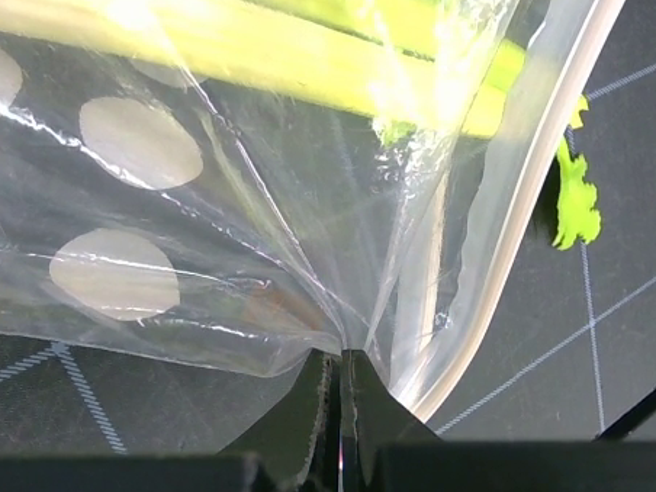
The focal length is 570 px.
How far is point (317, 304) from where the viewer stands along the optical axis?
0.565 feet

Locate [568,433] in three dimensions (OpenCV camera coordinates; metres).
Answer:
(0.126, 0.098, 0.285)

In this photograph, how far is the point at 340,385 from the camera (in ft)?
0.371

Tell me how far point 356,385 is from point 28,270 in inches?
3.68

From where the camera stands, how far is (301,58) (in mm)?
173

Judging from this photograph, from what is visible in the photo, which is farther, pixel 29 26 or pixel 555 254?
pixel 555 254

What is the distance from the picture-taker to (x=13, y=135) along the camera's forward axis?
147 millimetres

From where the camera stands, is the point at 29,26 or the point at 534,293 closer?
the point at 29,26

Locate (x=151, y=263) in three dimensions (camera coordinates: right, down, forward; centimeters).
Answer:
(-4.9, 0.5, 16.2)

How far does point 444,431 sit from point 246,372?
0.102m

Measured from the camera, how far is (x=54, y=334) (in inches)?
6.30

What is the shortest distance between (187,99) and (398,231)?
0.242 ft

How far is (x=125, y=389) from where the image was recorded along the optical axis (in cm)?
17.3

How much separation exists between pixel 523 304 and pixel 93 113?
0.187 metres

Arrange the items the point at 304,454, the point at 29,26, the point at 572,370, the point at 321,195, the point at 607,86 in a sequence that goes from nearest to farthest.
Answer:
1. the point at 304,454
2. the point at 29,26
3. the point at 321,195
4. the point at 607,86
5. the point at 572,370

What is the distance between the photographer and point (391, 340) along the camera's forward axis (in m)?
0.177

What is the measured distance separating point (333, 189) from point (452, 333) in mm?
62

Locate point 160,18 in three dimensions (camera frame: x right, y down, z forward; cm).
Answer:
(-4.4, -6.0, 15.8)

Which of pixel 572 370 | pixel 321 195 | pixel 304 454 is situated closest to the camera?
pixel 304 454

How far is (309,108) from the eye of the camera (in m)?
0.176

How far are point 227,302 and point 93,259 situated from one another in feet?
0.126

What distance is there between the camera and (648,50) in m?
0.260
